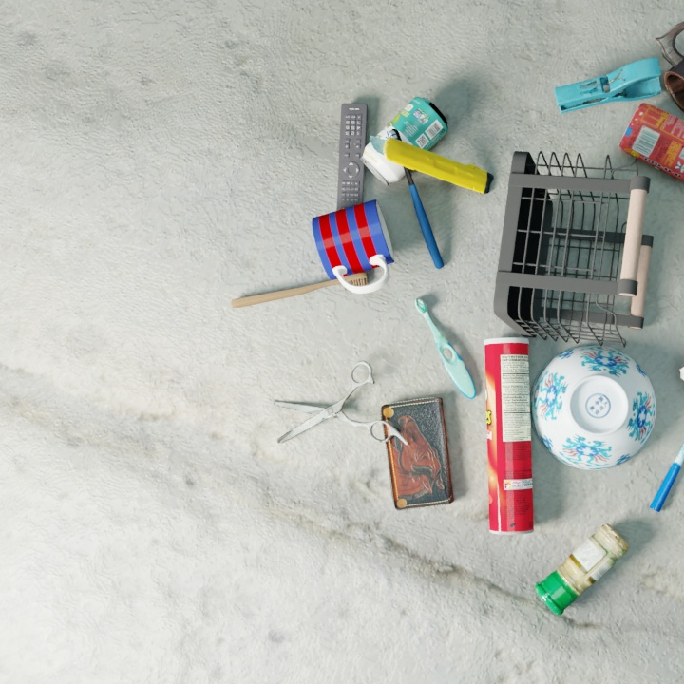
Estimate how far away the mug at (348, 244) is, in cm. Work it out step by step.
Opposite edges: (317, 253), (387, 232)
Actual size parallel to the image plane ≈ 8.3 cm
Size in the image = √((387 - 317)² + (253 - 232)²) = 73 px
Focal length ≈ 870 px
Distance = focal length · actual size / size in the image = 870 · 8.3 / 73 = 98.9 cm
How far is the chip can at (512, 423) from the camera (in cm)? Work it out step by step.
Opposite edges: (506, 336), (512, 533)
Actual size parallel to the image plane ≈ 22.1 cm
Size in the image = √((512 - 506)² + (533 - 336)²) = 197 px
Distance = focal length · actual size / size in the image = 870 · 22.1 / 197 = 97.6 cm
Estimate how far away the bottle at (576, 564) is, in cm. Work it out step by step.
Opposite edges: (543, 603), (618, 533)
Actual size parallel to the image plane ≈ 11.3 cm
Size in the image = √((618 - 543)² + (603 - 533)²) = 103 px
Distance = focal length · actual size / size in the image = 870 · 11.3 / 103 = 95.4 cm
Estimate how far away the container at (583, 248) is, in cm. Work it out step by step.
Opposite edges: (572, 155), (572, 342)
Actual size parallel to the image plane ≈ 19.3 cm
Size in the image = 342 - 155 = 187 px
Distance = focal length · actual size / size in the image = 870 · 19.3 / 187 = 89.8 cm
